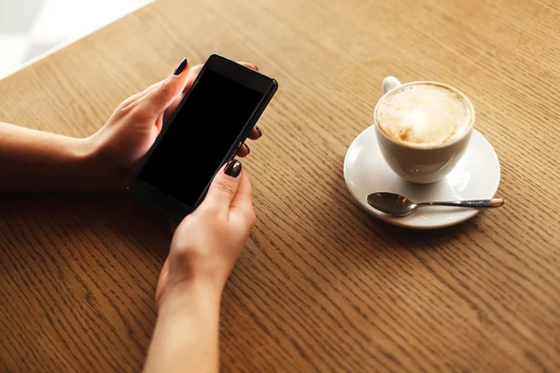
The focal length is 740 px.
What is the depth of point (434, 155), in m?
0.640
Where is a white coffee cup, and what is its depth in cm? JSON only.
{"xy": [423, 155], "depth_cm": 64.0}
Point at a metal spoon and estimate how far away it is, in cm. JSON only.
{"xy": [410, 206], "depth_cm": 66.7}
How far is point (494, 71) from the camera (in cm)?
78.2
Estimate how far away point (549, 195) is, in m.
0.679
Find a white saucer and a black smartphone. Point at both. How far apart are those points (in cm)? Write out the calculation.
White saucer: pixel (451, 187), depth ≈ 68.7 cm
Black smartphone: pixel (202, 136), depth ≈ 70.2 cm
Difference in the image plane ≈ 23.7 cm
Depth difference = 70.2 - 68.7 = 1.5 cm
Distance = √(difference in the image plane² + depth difference²) = √(23.7² + 1.5²) = 23.7 cm
